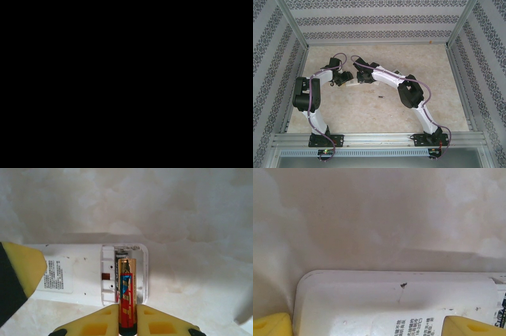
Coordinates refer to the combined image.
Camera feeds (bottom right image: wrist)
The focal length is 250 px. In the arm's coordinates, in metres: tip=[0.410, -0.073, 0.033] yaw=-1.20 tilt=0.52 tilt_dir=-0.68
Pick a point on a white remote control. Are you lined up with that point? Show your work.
White remote control: at (357, 297)
Where the gripper would land: (367, 327)
Error right in the image ~ -0.004 m
Error up in the image ~ 0.012 m
Image right, in the arm's axes = (cos(yaw), sin(yaw)) = (cos(-1.20), sin(-1.20)) = (0.362, -0.932)
Image up, in the arm's axes = (-sin(yaw), cos(yaw)) = (0.932, 0.362)
Move = error right * image right + error up * image up = -0.004 * (0.362, -0.932) + 0.012 * (0.932, 0.362) = (0.010, 0.008) m
New position = tip + move = (0.410, -0.073) + (0.010, 0.008) = (0.420, -0.065) m
Length of the move = sqrt(0.010**2 + 0.008**2) = 0.013 m
Lined up (within 0.02 m)? 0.013 < 0.02, so yes
